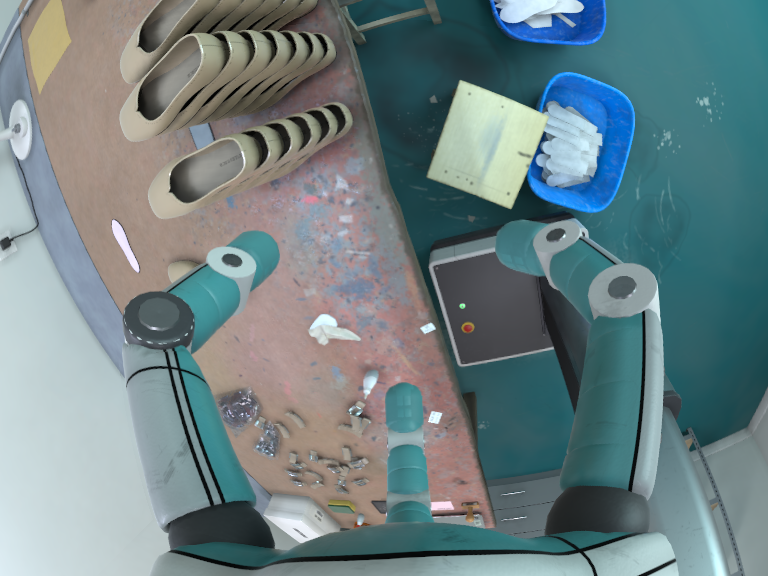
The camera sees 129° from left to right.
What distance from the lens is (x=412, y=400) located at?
0.152 m

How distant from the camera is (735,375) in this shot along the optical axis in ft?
4.535

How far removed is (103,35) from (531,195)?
145.2 cm

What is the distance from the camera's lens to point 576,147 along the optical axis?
3.352ft

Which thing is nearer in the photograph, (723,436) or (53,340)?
(53,340)

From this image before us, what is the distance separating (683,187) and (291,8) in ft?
5.099

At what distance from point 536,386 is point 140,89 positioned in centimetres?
193.1

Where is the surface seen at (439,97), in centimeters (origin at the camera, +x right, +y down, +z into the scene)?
(19.9, -68.4, 108.8)

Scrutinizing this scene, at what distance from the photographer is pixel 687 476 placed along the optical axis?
13.79 inches

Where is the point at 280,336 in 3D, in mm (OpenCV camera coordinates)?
(-237, 111, 755)

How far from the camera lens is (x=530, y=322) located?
119.2 cm

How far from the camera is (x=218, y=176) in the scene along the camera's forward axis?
40.0cm

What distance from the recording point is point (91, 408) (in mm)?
875

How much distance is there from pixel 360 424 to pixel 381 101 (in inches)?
42.54

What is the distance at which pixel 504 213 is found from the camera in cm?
126.0

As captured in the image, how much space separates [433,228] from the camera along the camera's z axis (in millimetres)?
1345

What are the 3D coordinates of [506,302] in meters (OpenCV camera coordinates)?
(0.438, 0.052, 1.169)

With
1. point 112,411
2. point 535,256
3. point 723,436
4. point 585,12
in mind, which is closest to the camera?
point 535,256

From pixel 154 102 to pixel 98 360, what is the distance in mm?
1129

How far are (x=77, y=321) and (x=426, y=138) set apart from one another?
1481 mm

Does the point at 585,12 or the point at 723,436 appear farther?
the point at 723,436

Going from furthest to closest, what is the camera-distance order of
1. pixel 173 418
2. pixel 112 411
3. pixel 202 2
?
pixel 112 411, pixel 202 2, pixel 173 418

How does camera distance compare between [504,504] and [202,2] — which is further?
[504,504]
